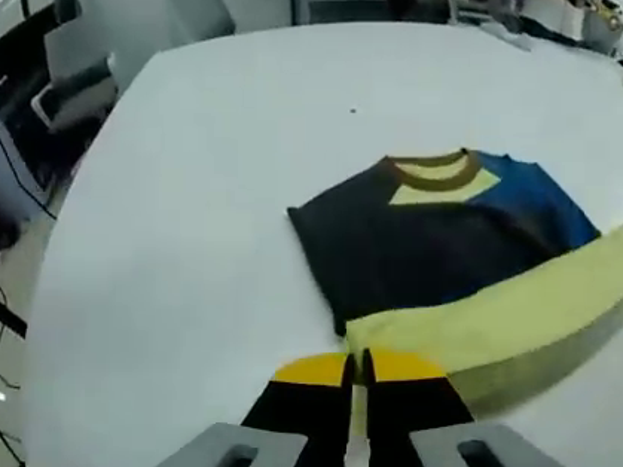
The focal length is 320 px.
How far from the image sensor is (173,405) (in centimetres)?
21.7

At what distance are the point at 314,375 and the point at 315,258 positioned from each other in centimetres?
19.5

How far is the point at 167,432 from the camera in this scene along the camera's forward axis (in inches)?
7.94

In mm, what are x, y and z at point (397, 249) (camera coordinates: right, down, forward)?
(81, 15, 290)

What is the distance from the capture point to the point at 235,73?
1.988 feet

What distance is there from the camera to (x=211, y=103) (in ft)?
1.715

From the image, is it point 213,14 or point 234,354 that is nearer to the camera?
point 234,354

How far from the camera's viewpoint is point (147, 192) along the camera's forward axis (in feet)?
1.247

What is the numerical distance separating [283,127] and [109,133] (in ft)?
1.186

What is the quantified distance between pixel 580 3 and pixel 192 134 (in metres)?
1.516

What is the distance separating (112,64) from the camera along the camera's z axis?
133.3 cm

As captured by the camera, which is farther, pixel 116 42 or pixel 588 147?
pixel 116 42

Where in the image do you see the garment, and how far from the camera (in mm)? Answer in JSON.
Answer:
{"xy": [443, 232], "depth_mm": 299}

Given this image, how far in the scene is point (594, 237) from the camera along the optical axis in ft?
0.881

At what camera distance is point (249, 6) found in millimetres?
1990

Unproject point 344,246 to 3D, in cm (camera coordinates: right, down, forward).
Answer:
(3.0, 1.2, 29.4)

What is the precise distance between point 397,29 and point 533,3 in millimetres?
820

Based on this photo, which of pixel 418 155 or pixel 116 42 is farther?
pixel 116 42
